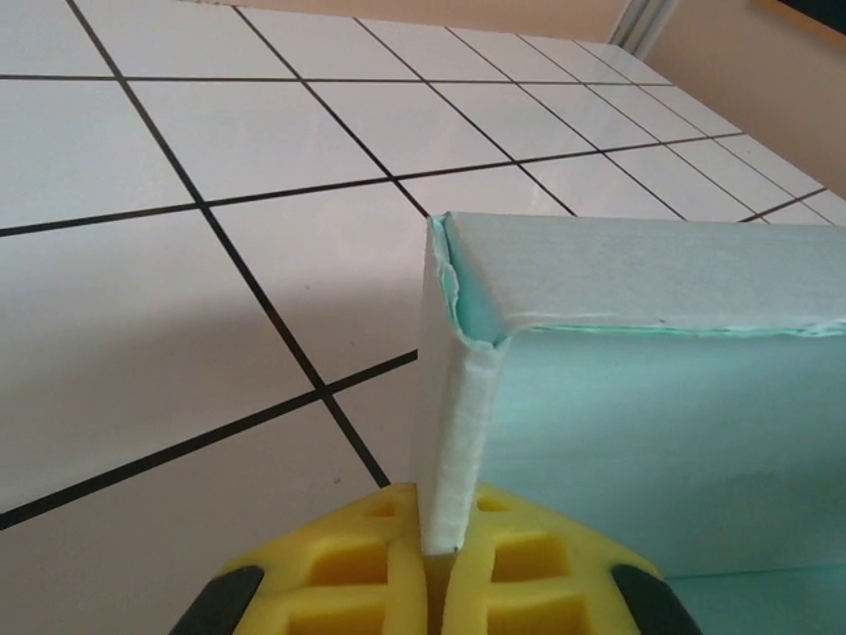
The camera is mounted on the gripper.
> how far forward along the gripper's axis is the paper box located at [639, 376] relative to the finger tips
0.9in
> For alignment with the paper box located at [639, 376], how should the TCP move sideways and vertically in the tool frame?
right by 1.7in, then up by 0.6in
